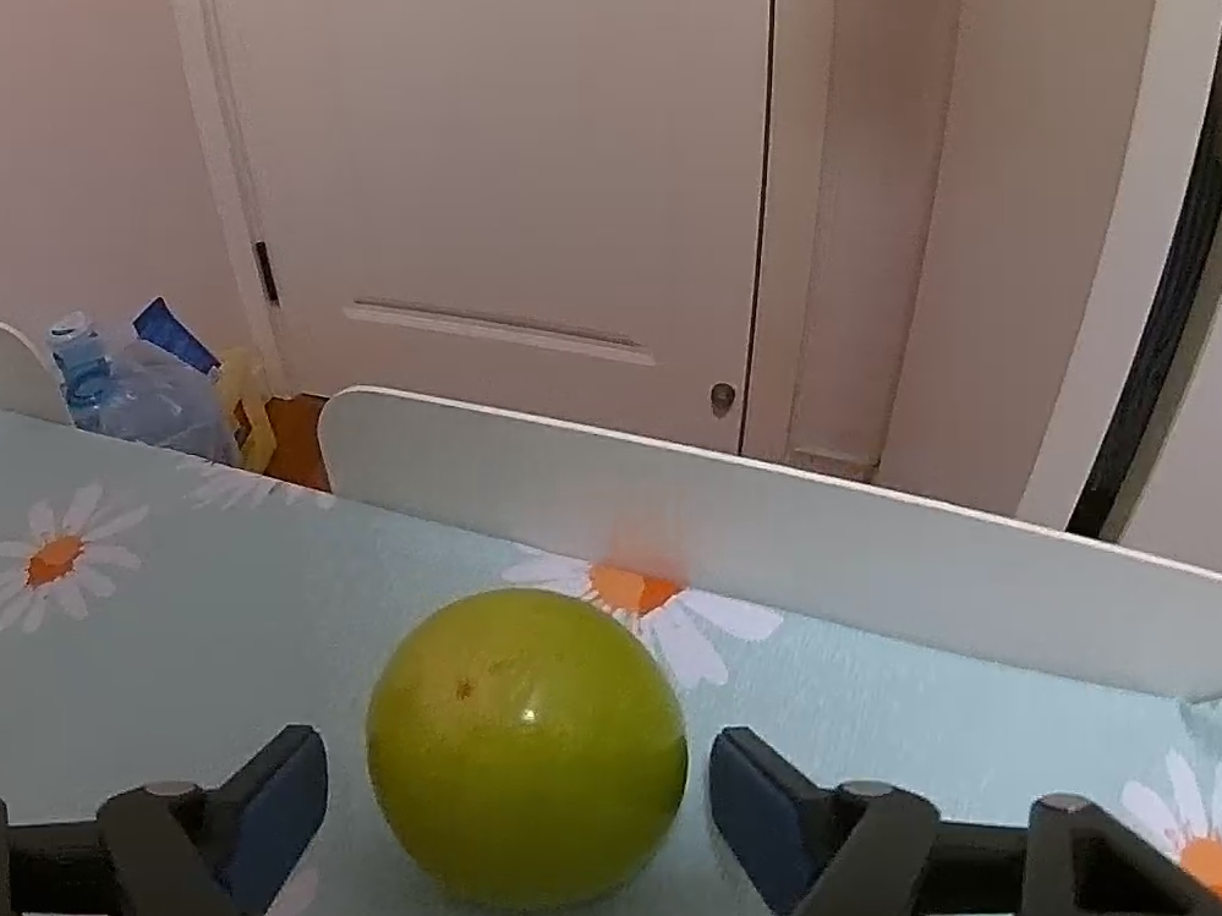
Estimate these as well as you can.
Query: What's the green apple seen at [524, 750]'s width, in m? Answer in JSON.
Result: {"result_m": 0.050}
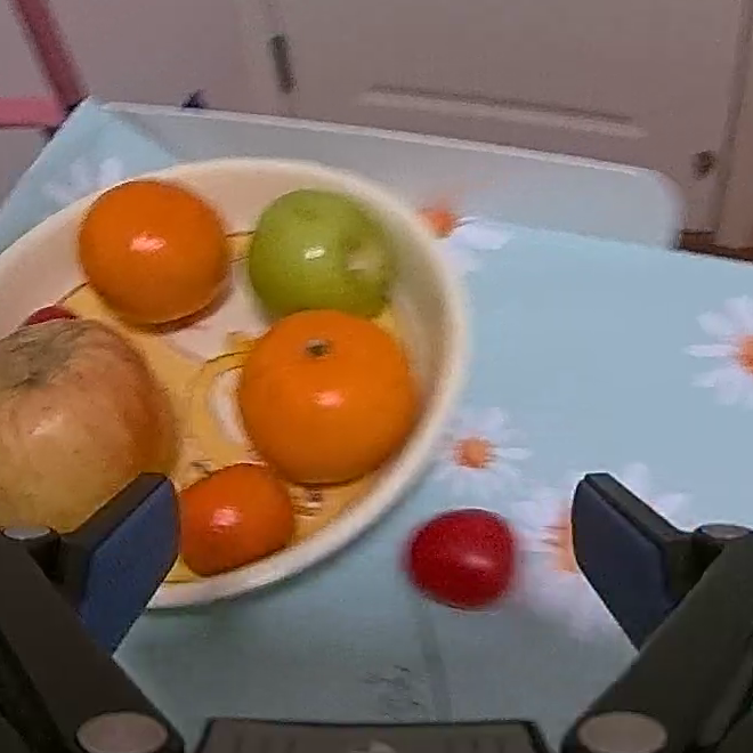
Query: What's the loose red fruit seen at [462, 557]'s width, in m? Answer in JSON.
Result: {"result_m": 0.034}
